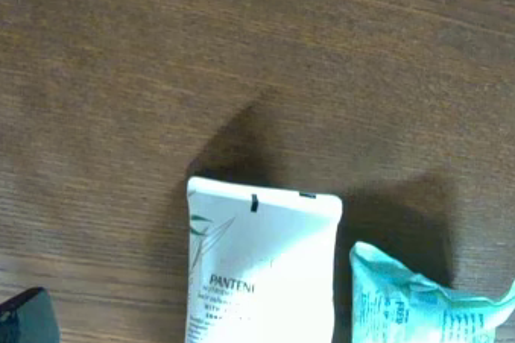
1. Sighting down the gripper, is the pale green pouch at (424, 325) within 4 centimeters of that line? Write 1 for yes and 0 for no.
0
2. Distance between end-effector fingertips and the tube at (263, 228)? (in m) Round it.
About 0.11 meters.
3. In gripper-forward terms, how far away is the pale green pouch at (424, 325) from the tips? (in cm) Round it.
About 8 centimeters.
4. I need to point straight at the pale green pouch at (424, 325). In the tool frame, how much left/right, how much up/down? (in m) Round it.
Right: 0.05 meters / down: 0.09 meters.
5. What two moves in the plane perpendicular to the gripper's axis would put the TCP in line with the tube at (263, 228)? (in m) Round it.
Left: 0.02 meters / down: 0.05 meters.
